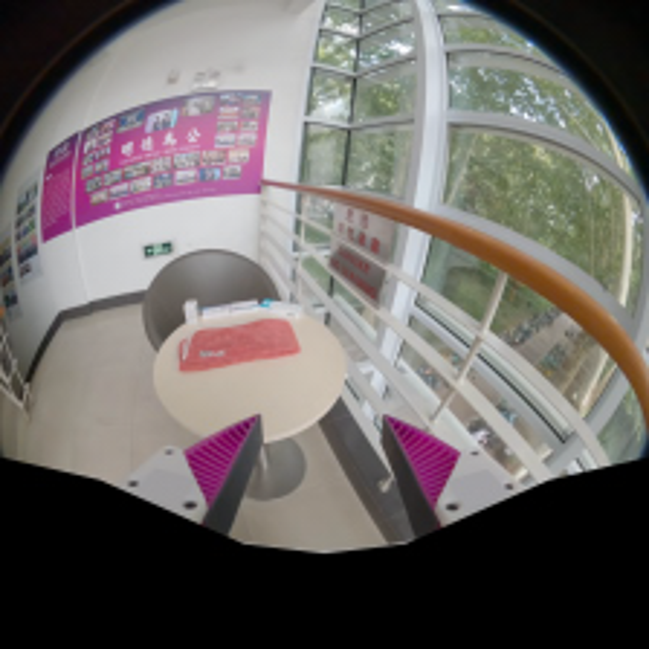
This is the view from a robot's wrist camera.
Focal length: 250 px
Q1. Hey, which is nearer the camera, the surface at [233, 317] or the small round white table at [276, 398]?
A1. The small round white table at [276, 398] is closest.

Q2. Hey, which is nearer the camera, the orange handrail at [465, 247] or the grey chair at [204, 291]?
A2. The orange handrail is closest.

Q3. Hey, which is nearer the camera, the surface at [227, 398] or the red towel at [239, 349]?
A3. The surface at [227, 398] is closest.

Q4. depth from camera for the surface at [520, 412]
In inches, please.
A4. The surface at [520, 412] sits about 45.6 in away.

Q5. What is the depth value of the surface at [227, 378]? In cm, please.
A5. Its depth is about 64.3 cm.

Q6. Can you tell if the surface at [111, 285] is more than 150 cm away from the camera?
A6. Yes.

